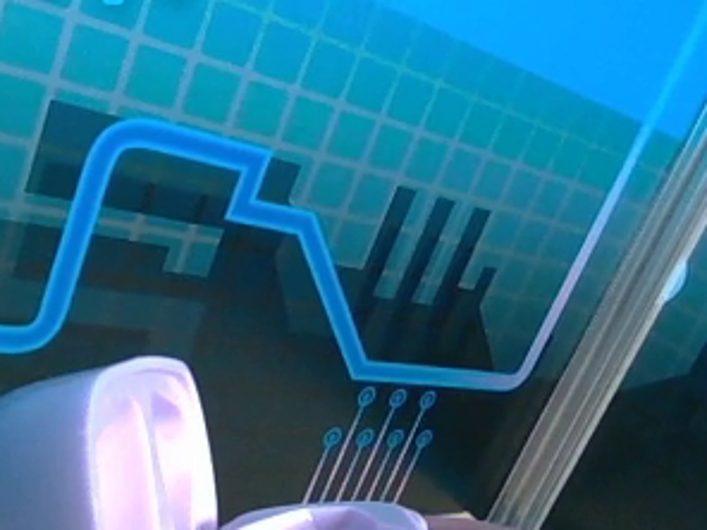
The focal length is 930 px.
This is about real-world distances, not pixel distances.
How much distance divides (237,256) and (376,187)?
114 millimetres

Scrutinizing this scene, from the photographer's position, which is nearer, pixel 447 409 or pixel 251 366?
pixel 251 366

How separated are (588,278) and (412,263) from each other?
228 mm

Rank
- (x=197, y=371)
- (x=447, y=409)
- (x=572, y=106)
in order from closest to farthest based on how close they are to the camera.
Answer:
(x=197, y=371) → (x=572, y=106) → (x=447, y=409)

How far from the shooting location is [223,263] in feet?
1.979

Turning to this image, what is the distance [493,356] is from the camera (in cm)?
82.4

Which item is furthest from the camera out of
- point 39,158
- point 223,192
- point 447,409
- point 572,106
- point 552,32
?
point 447,409

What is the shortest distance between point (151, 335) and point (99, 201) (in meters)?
0.103

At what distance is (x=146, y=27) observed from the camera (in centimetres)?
50.6

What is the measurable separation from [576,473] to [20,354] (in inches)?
22.89

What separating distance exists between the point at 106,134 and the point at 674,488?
1.982ft

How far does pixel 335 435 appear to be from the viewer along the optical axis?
0.742 m

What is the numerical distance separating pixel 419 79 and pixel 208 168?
16.3cm

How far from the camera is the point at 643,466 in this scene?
866 mm

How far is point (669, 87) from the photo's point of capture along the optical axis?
806mm

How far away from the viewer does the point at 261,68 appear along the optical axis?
559mm

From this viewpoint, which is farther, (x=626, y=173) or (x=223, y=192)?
(x=626, y=173)

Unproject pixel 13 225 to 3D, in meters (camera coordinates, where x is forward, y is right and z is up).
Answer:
(0.504, -0.186, 0.021)

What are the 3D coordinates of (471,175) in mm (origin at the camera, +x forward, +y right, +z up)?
(710, 88, 66)

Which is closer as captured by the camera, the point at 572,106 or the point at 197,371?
the point at 197,371

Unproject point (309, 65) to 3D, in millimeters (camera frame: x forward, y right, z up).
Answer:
(580, -27, 121)

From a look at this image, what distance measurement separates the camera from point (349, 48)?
59.2cm

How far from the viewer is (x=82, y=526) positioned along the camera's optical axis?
0.065 meters
